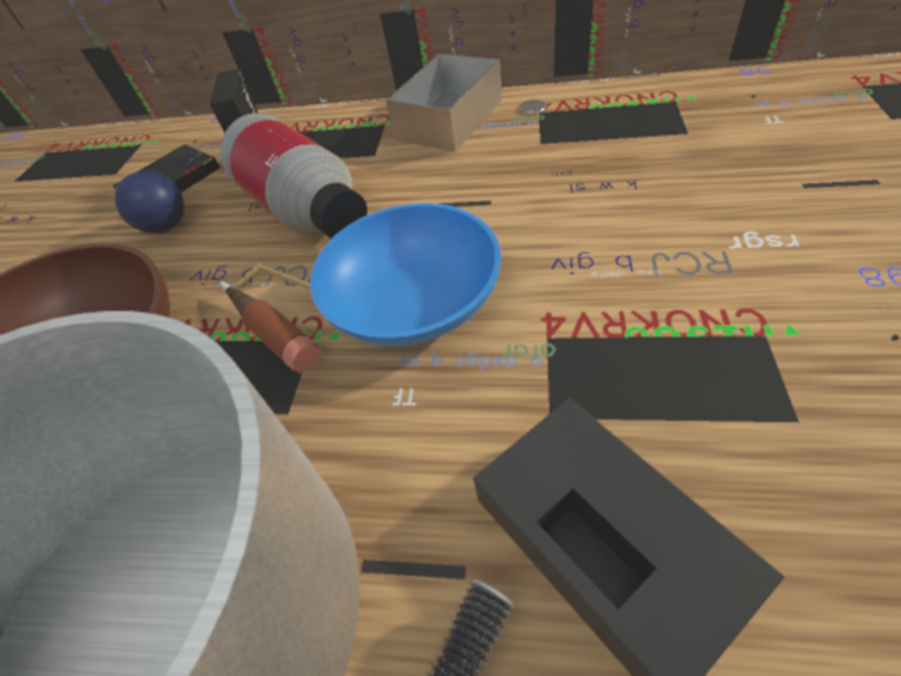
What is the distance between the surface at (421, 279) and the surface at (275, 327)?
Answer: about 8.0 cm
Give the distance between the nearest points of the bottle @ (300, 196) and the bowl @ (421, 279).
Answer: about 0.8 cm
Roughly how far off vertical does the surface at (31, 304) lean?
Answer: about 42 degrees
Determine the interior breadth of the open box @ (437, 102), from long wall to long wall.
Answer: about 5.0 cm
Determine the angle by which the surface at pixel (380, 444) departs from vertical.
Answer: about 90 degrees
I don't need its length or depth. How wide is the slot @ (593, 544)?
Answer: about 1.8 cm
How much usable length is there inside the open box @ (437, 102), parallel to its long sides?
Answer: about 7.4 cm
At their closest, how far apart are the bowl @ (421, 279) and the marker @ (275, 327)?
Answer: about 1.3 cm
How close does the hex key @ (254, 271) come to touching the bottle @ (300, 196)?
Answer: about 2.5 cm
